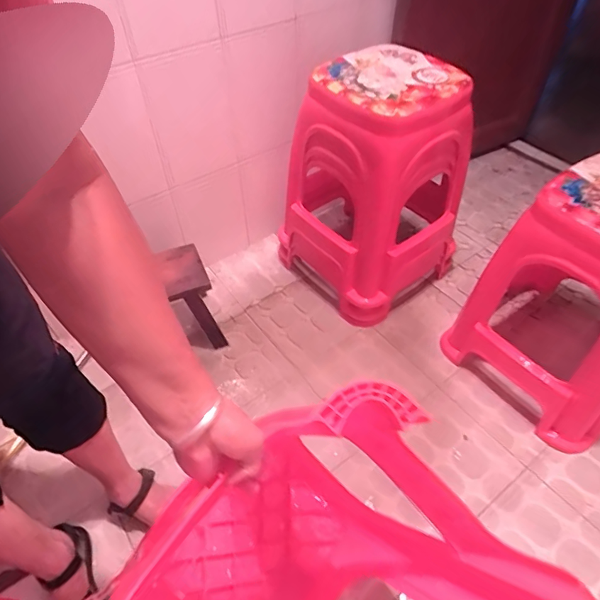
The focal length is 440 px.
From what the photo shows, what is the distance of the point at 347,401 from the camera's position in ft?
1.280

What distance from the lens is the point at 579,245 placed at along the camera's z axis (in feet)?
2.457

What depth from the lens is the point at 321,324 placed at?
1.181 meters

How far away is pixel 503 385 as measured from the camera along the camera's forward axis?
1.012m

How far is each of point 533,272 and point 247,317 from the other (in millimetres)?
764

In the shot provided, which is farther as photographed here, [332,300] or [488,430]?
[332,300]

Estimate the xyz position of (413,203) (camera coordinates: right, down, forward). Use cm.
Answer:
(33.6, -28.7, 131.7)

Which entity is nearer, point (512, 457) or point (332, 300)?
point (512, 457)

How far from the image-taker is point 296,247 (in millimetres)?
1220

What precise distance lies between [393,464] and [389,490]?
40.0 centimetres

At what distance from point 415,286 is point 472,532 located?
87.0 centimetres

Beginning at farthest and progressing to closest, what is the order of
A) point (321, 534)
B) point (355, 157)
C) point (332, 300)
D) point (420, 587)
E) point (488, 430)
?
point (332, 300), point (488, 430), point (355, 157), point (321, 534), point (420, 587)

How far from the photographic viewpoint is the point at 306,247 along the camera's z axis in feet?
3.865

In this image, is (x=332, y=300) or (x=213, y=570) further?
(x=332, y=300)

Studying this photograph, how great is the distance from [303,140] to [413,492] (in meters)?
0.752

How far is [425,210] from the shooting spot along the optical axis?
4.190ft

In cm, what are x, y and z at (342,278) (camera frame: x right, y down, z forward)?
(10.7, -5.5, 112.7)

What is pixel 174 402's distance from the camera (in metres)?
0.381

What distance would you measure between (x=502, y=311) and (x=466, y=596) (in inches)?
31.22

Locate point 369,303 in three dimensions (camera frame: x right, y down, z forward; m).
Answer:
(0.180, 0.008, 1.145)

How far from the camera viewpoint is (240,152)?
3.791 ft

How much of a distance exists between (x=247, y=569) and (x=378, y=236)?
71.6cm

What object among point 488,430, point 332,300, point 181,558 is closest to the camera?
point 181,558
